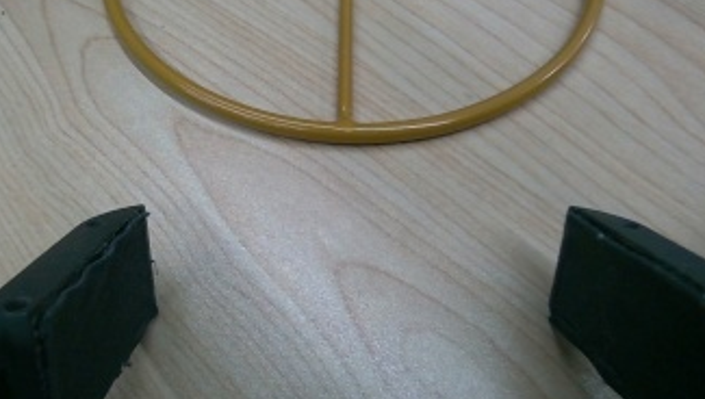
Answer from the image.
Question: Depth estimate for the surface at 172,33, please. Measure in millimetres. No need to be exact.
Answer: about 133 mm

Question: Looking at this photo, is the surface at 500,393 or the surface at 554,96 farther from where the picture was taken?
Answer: the surface at 554,96

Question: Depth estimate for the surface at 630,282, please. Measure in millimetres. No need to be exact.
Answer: about 71 mm

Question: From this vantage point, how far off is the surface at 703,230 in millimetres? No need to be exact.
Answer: about 114 mm

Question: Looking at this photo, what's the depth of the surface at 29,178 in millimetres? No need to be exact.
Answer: about 107 mm

